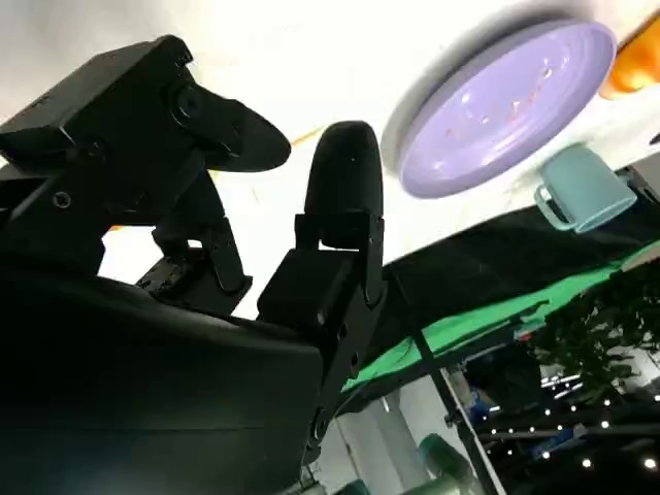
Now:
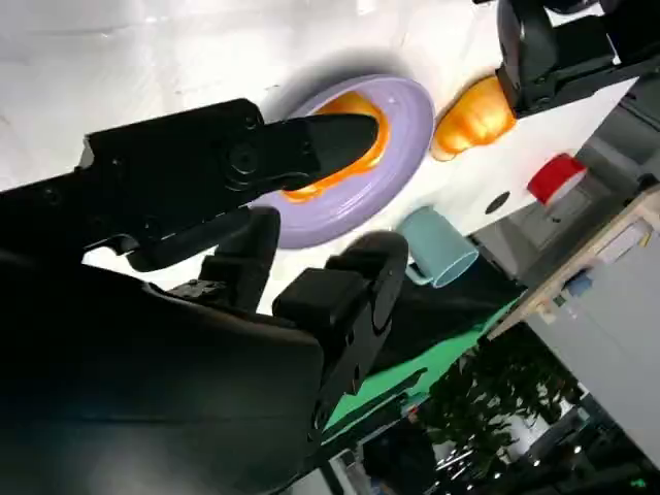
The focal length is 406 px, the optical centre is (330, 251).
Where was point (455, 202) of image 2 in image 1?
[612, 137]
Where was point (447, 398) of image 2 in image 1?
[561, 324]
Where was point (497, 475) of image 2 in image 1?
[607, 403]
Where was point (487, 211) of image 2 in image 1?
[651, 142]
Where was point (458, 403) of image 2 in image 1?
[573, 330]
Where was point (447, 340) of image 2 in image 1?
[576, 275]
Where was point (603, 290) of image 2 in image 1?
out of view
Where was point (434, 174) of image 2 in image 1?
[596, 112]
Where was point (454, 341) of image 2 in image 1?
[584, 276]
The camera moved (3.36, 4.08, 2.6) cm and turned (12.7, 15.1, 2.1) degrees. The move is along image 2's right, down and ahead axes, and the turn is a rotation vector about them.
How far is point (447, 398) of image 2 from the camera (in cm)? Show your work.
Same point in image 1: (561, 324)
Lens distortion: small
Without the rotation = (561, 324) rotated by (-12.7, -15.1, -2.1) degrees = (448, 403)
Disparity in y = 403 - 398 = 5 px, too small to triangulate
Depth ≈ 410.4 cm
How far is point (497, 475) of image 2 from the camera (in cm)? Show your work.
Same point in image 1: (607, 403)
Lens distortion: small
Without the rotation = (607, 403) rotated by (-12.7, -15.1, -2.1) degrees = (497, 478)
Disparity in y = 478 - 475 = 3 px, too small to triangulate
Depth ≈ 479.2 cm
